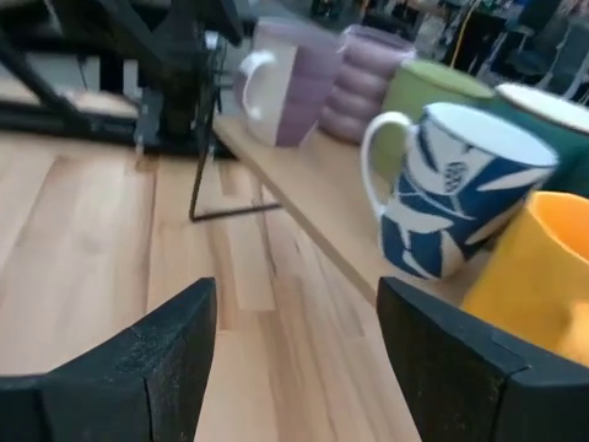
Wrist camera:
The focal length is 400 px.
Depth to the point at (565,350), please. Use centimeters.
17 centimeters
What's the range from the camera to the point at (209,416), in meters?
0.32 meters
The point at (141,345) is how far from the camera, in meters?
0.06 meters
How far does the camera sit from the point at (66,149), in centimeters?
55 centimeters
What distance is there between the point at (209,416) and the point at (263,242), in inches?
9 inches
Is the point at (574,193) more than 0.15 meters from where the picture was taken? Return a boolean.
true
